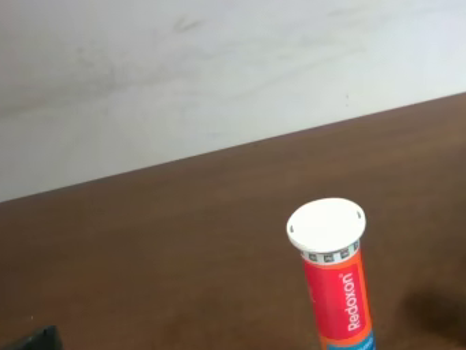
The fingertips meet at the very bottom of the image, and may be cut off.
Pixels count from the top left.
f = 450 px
the container near (327,223) sideways distance from gripper	0.7 in to the right
remaining stroke from the fingertips to the container near (327,223)	3.4 in
